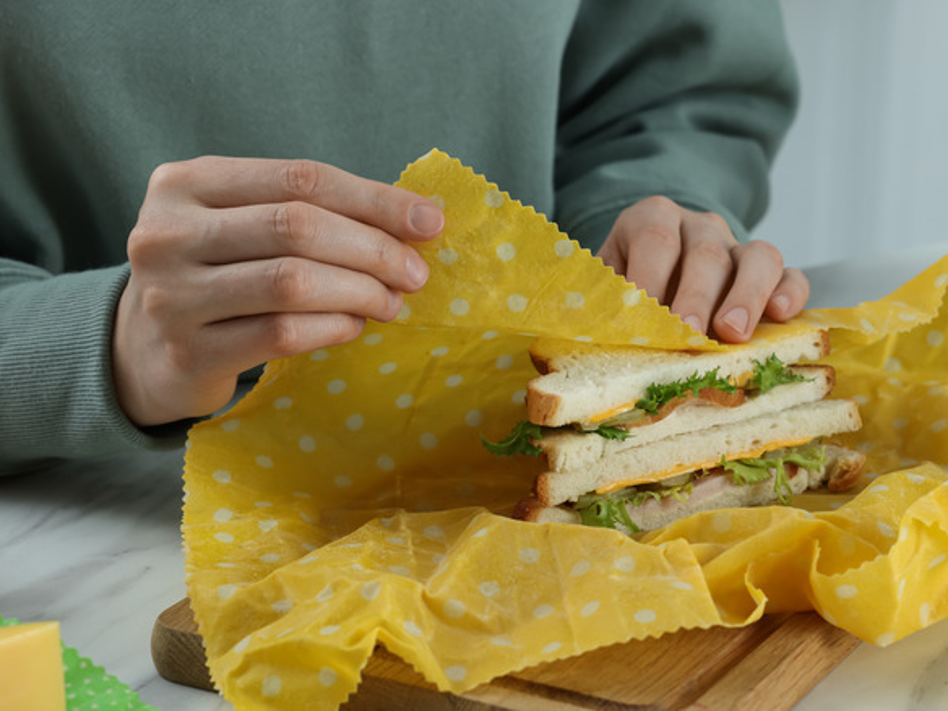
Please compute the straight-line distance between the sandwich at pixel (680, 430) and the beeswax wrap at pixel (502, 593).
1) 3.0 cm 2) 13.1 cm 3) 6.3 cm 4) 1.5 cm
2
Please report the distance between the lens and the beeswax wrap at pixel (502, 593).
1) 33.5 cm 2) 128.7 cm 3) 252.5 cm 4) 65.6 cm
4
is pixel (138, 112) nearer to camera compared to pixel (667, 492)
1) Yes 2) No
2
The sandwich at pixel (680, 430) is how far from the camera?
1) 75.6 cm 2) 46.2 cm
1
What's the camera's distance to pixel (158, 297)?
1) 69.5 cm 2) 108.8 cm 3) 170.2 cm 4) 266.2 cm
1
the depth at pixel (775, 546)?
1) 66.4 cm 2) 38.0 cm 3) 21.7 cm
1
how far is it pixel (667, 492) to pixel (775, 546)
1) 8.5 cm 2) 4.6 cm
1
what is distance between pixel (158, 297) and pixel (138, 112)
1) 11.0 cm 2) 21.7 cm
2
